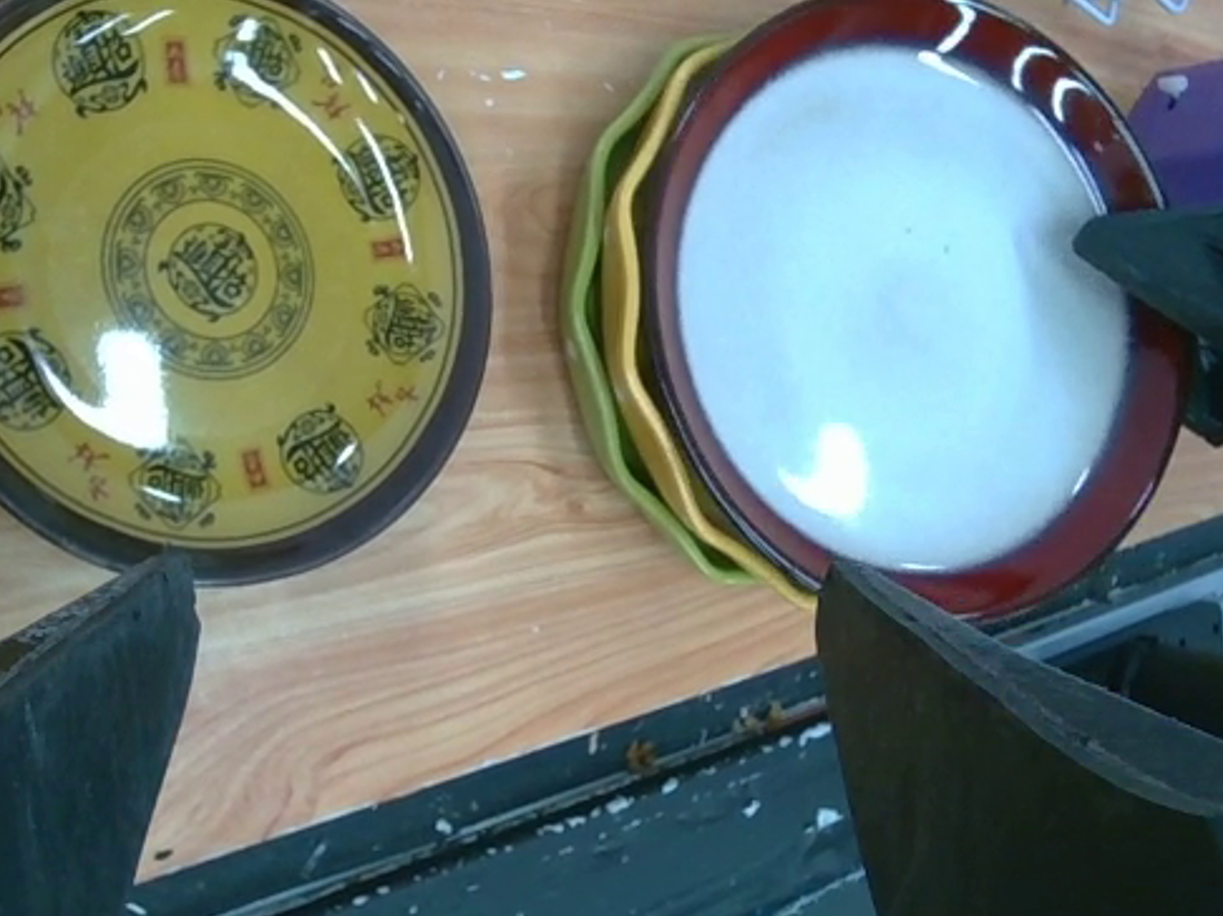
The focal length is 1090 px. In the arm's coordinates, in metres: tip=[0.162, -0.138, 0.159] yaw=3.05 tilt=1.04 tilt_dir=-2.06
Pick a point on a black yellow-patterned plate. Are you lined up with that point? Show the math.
Black yellow-patterned plate: at (187, 247)
Spot straight below the gripper: (172, 534)
Gap right in the picture ≈ -0.002 m
Gap up in the picture ≈ 0.071 m
Picture right, in the arm's axes = (cos(yaw), sin(yaw)) = (cos(3.05), sin(3.05)) = (-0.996, 0.091)
Picture up, in the arm's axes = (-sin(yaw), cos(yaw)) = (-0.091, -0.996)
Move = gap right * picture right + gap up * picture up = -0.002 * (-0.996, 0.091) + 0.071 * (-0.091, -0.996) = (-0.004, -0.071) m
Goal = tip + move = (0.162, -0.138) + (-0.004, -0.071) = (0.158, -0.209) m
Length of the move = sqrt((-0.004)^2 + (-0.071)^2) = 0.071 m
Lined up (within 0.02 m)? 0.071 >= 0.02, so no
